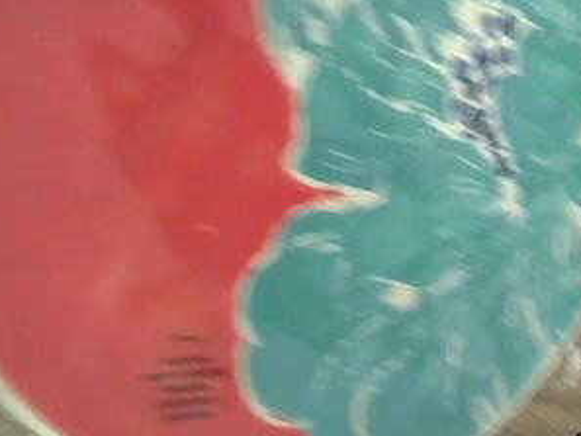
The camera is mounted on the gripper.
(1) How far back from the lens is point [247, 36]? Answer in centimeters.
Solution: Point [247, 36] sits about 17cm away.
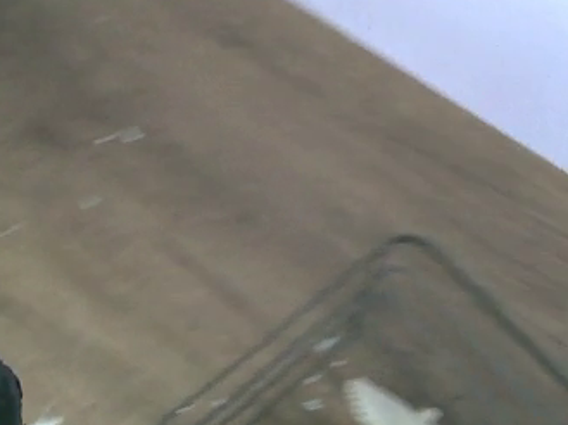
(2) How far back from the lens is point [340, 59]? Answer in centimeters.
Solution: Point [340, 59] sits about 65cm away.
